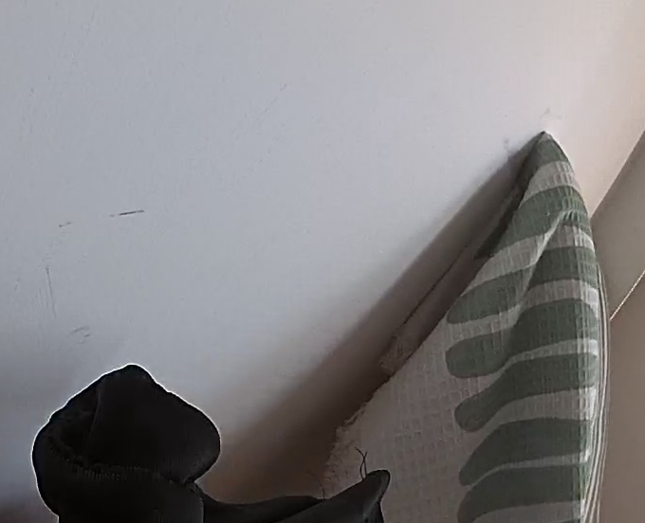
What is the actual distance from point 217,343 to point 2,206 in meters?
0.156

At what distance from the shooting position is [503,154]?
0.424m

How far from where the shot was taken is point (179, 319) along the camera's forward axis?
252 millimetres

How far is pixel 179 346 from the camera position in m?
0.265

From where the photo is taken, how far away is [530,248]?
43.3 cm

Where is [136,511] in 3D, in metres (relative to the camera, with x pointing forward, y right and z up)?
(0.082, -0.028, -0.039)

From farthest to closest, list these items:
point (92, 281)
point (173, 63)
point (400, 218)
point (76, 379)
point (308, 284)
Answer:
point (400, 218) > point (308, 284) > point (76, 379) > point (92, 281) > point (173, 63)

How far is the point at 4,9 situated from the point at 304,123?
5.28 inches

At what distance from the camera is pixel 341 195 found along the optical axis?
11.40 inches

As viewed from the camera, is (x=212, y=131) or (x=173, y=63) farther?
(x=212, y=131)

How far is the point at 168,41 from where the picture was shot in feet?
0.532

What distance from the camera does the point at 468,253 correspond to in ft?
1.551

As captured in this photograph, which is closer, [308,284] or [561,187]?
[308,284]

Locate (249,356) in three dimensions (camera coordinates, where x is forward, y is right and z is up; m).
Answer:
(0.324, -0.041, -0.053)

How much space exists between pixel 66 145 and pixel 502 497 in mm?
403

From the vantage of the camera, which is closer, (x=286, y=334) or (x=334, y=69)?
(x=334, y=69)

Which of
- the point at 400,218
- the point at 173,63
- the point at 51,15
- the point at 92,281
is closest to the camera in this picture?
the point at 51,15

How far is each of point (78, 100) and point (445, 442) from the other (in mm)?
368

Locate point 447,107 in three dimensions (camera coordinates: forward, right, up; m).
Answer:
(0.315, 0.073, 0.085)

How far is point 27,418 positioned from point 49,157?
121mm

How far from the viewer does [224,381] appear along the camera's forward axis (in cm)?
32.0

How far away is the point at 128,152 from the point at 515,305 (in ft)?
1.105

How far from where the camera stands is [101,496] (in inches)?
3.23
